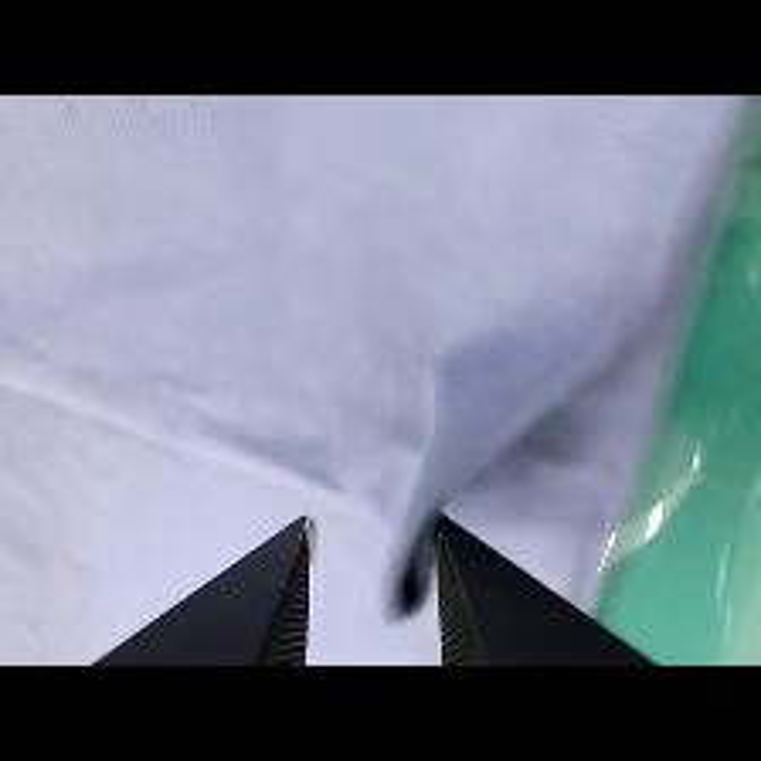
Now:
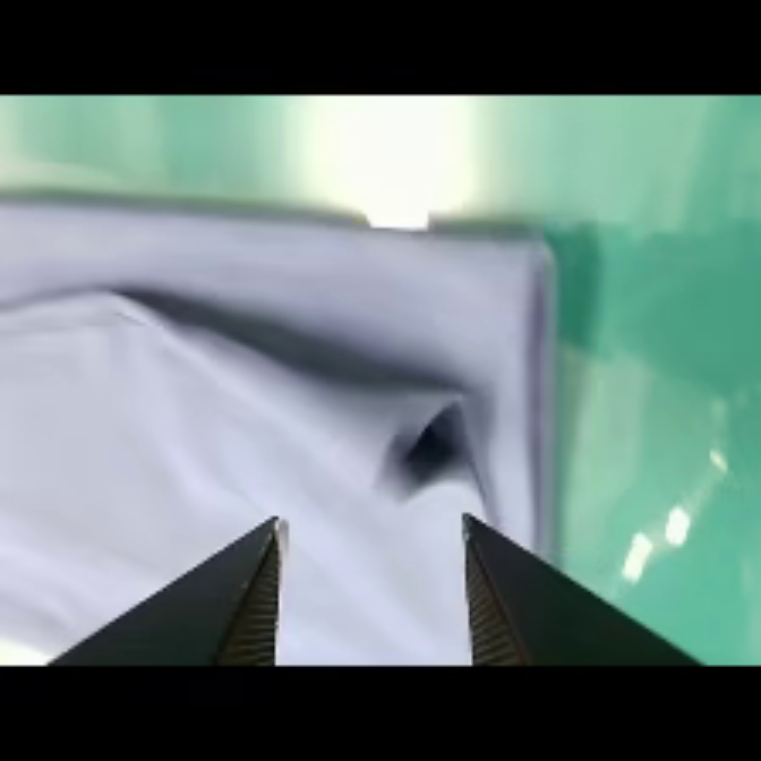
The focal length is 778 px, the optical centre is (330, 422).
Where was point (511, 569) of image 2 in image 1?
on the gripper
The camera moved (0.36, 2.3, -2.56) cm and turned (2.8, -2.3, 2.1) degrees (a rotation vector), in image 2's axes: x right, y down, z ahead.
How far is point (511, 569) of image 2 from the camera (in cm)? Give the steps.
Match in image 1: it moves with the camera, so can't triangulate
Depth ≈ 14.2 cm
